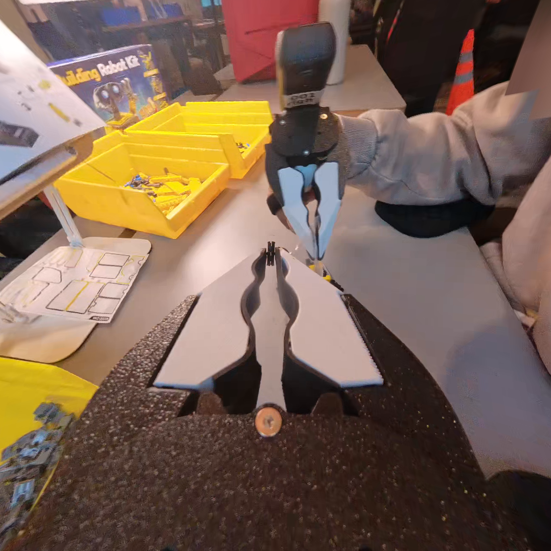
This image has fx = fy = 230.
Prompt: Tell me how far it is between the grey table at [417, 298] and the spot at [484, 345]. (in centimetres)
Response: 8 cm

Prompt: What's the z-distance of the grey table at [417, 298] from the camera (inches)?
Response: 12 in

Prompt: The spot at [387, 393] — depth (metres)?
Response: 0.06 m

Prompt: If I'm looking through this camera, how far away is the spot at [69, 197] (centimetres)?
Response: 43 cm

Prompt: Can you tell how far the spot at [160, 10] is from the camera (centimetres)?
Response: 58 cm

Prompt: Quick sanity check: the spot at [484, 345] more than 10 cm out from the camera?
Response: yes

